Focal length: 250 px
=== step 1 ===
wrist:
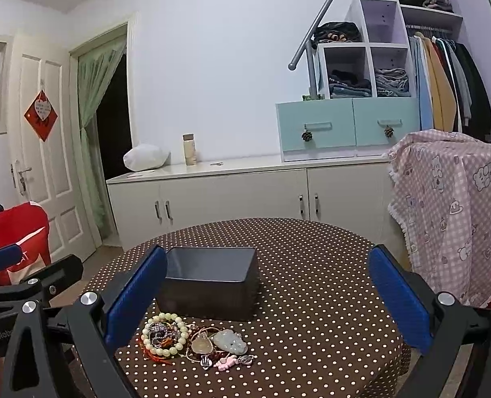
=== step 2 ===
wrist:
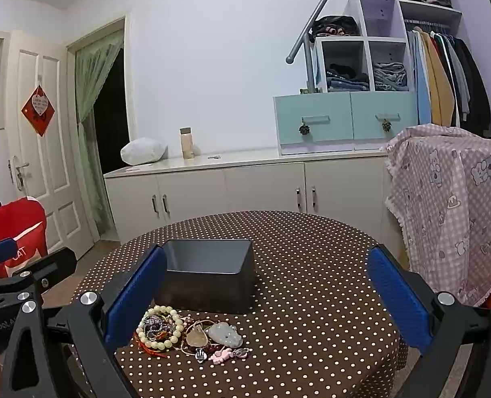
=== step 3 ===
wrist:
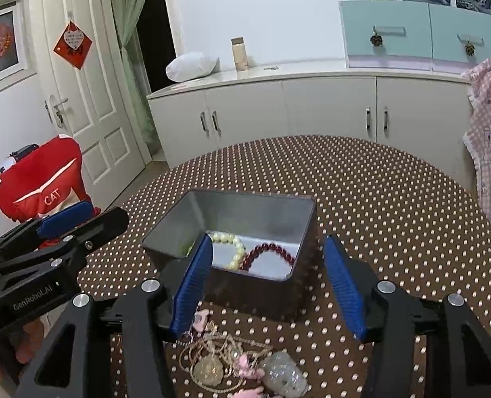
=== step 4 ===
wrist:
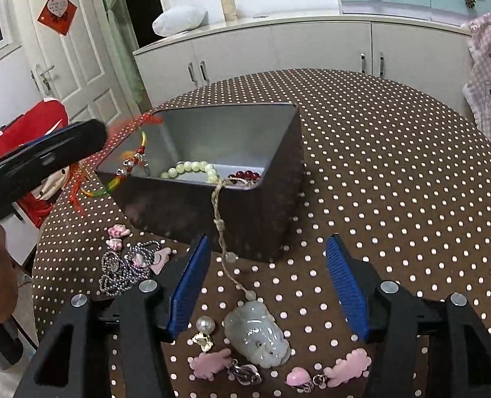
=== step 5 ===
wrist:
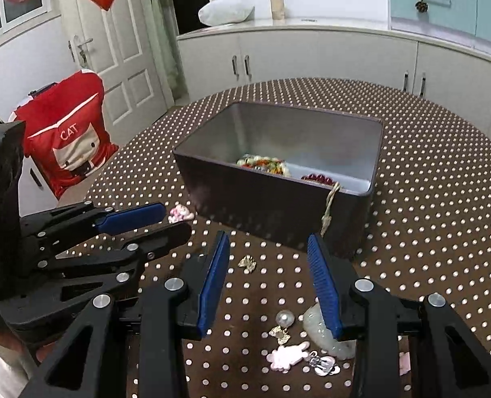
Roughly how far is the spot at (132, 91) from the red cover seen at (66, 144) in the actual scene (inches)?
Around 49.7 inches.
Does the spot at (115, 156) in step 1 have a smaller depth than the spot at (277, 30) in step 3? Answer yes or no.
No.
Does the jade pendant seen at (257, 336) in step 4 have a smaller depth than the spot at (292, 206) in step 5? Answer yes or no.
Yes.
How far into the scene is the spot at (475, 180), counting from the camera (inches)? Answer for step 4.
Around 5.9 inches.
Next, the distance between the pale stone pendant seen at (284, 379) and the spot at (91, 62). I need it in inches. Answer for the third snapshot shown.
Around 88.2 inches.
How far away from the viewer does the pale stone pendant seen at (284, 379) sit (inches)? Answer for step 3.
Around 5.8 inches.
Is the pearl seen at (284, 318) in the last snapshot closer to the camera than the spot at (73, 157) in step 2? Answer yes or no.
Yes.
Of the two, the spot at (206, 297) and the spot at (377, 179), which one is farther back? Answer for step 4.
The spot at (377, 179).
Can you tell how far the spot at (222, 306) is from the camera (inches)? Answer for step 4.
Around 5.7 inches.
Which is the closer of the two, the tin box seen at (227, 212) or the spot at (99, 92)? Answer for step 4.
The tin box seen at (227, 212).
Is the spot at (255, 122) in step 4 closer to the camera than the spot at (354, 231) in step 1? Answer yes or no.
Yes.
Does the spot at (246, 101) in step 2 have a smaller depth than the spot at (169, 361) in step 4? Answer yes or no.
No.
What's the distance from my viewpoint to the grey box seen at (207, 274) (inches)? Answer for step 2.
Around 11.4 inches.
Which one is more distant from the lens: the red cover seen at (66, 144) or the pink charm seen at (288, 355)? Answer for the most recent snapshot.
The red cover.
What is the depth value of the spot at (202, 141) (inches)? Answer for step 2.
Around 63.5 inches.
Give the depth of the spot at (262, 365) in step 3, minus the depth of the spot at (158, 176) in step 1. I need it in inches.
-42.8 inches.
